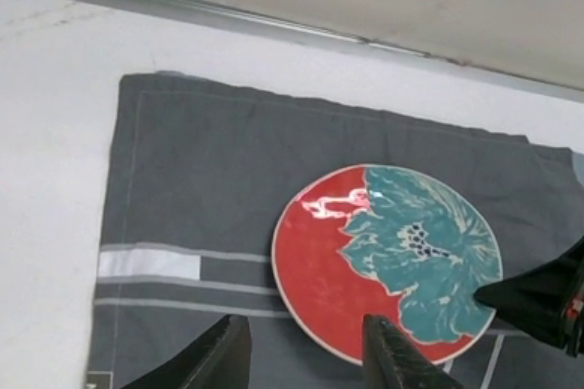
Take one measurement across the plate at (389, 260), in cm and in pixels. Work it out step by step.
True size ≈ 22.9 cm
Opposite edges: (270, 263), (502, 263)
Apparent size = 502 - 270 = 232 px
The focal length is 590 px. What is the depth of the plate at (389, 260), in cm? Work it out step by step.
Depth = focal length · true size / apparent size = 590 · 22.9 / 232 = 58.2 cm
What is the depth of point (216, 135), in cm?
58.0
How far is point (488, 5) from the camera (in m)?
0.677
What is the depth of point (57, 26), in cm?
58.2
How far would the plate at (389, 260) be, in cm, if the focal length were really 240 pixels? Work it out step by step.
Depth = focal length · true size / apparent size = 240 · 22.9 / 232 = 23.7 cm
